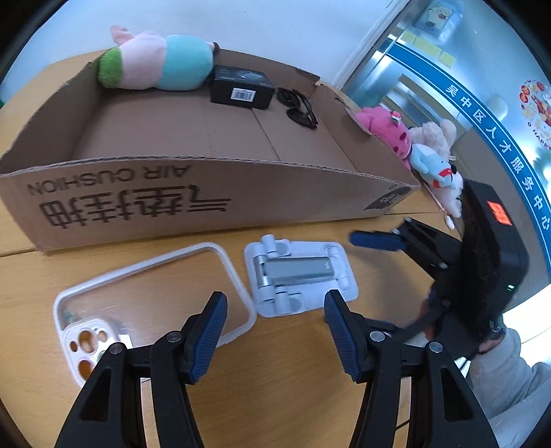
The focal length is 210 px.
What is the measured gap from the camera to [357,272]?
234 mm

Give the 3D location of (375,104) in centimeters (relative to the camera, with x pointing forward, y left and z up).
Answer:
(85.5, -52.0, 69.3)

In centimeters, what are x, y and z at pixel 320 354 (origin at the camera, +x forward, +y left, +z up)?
(16.2, -4.0, -10.3)

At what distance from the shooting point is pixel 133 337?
109 millimetres

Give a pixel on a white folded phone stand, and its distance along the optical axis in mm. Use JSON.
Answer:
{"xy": [298, 275], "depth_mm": 169}

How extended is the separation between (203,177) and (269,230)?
10.8cm

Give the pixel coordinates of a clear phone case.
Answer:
[151,299]

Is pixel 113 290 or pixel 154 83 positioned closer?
pixel 113 290

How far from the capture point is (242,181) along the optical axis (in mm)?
127

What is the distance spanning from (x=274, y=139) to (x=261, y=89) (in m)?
0.103

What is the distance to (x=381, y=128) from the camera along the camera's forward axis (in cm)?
47.9

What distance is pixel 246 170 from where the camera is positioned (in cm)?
11.8

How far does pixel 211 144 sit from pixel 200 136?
21mm

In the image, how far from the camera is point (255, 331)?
0.153 metres

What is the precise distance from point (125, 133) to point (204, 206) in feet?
0.572

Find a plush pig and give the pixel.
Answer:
(158, 63)

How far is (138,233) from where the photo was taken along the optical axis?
13.5cm

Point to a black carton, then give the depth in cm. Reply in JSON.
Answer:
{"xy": [240, 88], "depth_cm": 27.8}

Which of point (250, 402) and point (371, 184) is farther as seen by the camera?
point (371, 184)

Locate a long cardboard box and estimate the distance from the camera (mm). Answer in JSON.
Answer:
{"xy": [193, 206], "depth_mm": 134}

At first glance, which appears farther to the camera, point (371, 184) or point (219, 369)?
point (371, 184)

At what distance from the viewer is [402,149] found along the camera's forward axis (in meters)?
0.476
